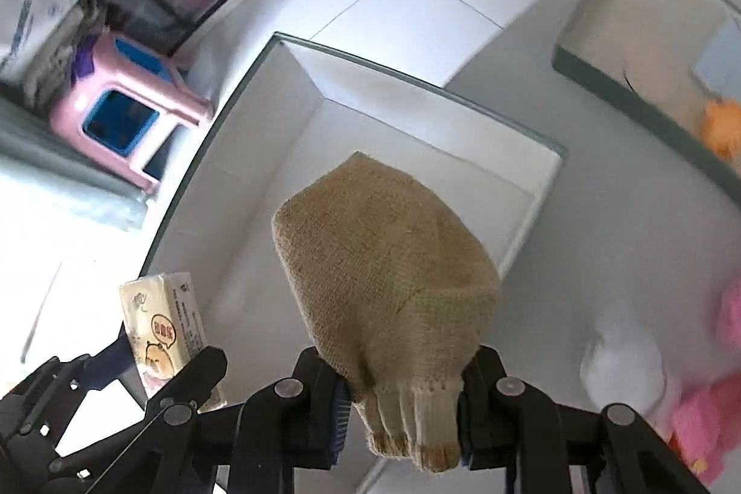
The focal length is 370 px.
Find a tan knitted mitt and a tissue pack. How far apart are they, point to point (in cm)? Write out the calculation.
Tan knitted mitt: pixel (385, 289), depth ≈ 7.9 cm
Tissue pack: pixel (164, 332), depth ≈ 13.9 cm
Offset across the image ≈ 10.7 cm
Depth offset = 13.9 - 7.9 = 6.0 cm
Total distance = √(offset across the image² + depth offset²) = √(10.7² + 6.0²) = 12.3 cm
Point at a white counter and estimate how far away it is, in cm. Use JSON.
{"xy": [558, 265], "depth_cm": 23.8}
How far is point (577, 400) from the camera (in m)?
0.22
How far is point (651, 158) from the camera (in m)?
0.23
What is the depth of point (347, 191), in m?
0.09
